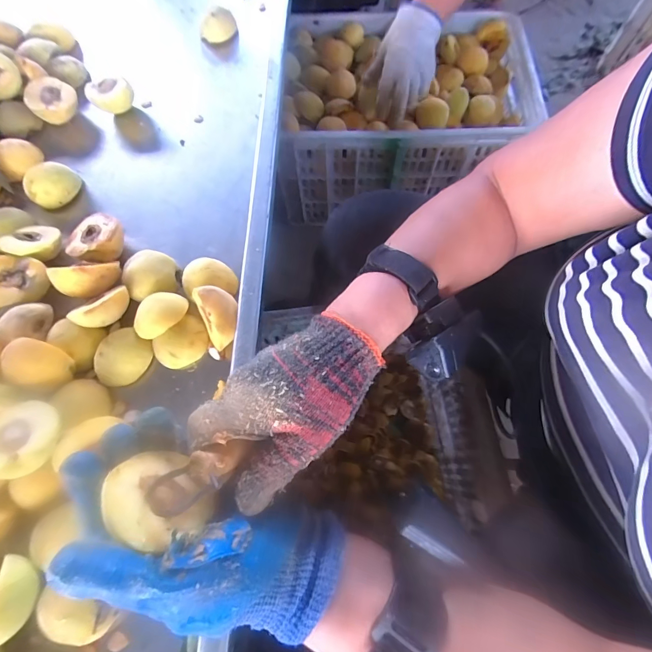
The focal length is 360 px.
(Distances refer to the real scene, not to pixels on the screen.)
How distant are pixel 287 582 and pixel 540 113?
829 millimetres

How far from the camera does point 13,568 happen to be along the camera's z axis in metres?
0.29

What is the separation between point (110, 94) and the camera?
0.48 m

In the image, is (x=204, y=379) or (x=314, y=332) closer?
(x=314, y=332)

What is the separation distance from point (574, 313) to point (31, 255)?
1.736 ft

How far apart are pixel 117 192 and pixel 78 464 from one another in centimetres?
38.9

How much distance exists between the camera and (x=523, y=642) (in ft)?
0.67

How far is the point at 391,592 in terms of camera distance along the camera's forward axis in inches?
8.05

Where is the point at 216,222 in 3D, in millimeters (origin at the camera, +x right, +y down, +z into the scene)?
(-135, -127, 439)

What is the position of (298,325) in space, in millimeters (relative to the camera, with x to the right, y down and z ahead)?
(-42, -1, 542)

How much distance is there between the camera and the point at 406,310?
24.6 cm

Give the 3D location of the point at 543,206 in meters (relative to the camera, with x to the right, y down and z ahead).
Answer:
(0.158, -0.087, 0.259)

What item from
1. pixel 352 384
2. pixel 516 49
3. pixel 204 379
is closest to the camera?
pixel 352 384

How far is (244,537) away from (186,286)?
0.896ft

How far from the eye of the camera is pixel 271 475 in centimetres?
20.7

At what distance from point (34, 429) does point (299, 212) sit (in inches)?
27.51

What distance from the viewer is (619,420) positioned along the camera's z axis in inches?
9.50

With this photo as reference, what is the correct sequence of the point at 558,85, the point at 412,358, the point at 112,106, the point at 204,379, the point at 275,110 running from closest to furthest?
1. the point at 412,358
2. the point at 204,379
3. the point at 275,110
4. the point at 112,106
5. the point at 558,85

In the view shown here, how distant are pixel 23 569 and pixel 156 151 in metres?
0.48

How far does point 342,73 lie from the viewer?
0.71 metres

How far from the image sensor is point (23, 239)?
16.15 inches

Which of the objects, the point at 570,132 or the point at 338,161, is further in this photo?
the point at 338,161
